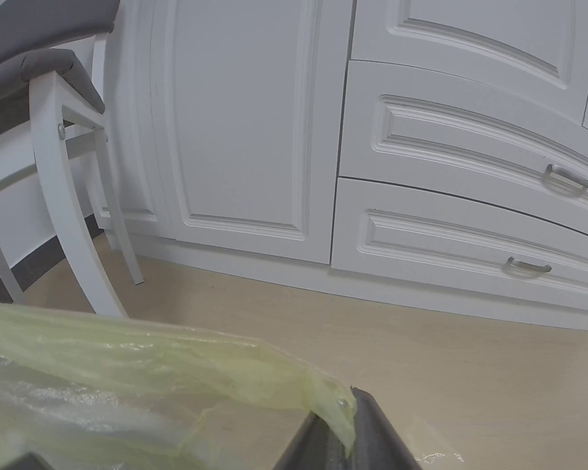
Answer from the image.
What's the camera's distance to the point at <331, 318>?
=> 0.438 meters
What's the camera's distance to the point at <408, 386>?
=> 0.283 meters
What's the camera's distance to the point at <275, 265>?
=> 0.516 meters
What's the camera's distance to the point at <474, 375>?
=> 0.274 meters
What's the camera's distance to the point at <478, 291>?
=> 0.368 meters
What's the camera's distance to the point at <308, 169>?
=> 0.393 meters
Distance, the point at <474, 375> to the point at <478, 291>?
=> 0.177 meters
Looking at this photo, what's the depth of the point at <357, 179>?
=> 0.371 meters
